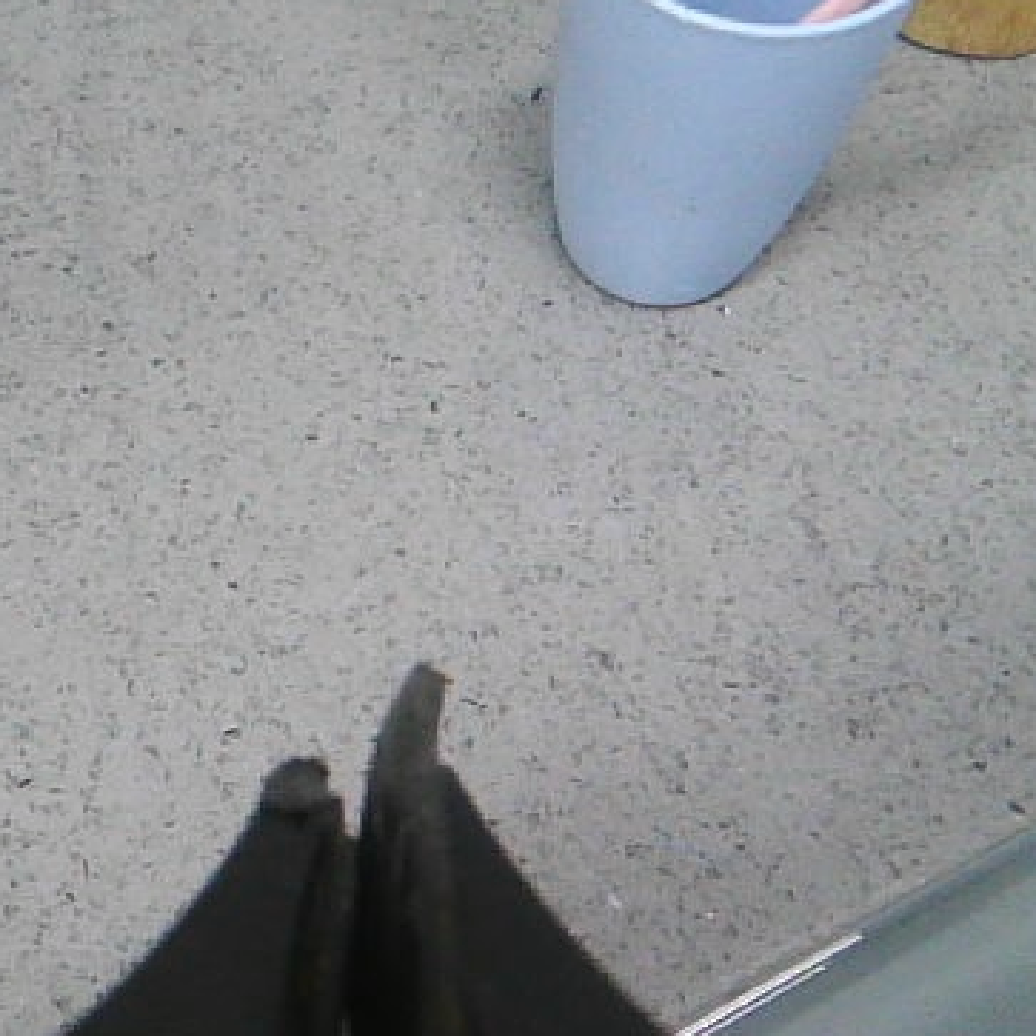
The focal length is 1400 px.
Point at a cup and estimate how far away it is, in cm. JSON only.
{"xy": [703, 107], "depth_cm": 30.3}
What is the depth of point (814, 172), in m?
0.340
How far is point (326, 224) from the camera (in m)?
0.394
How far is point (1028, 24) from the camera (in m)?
0.423
